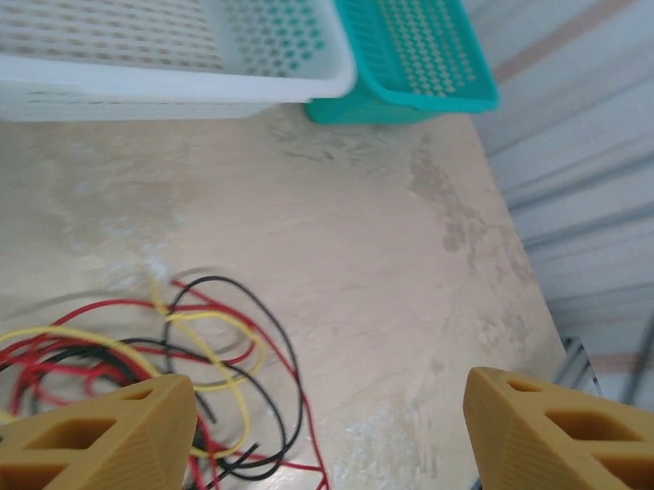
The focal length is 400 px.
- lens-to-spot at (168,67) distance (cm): 32.0
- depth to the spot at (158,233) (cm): 28.4
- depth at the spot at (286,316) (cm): 33.1
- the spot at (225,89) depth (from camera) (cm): 22.5
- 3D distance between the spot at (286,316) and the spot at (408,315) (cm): 15.5
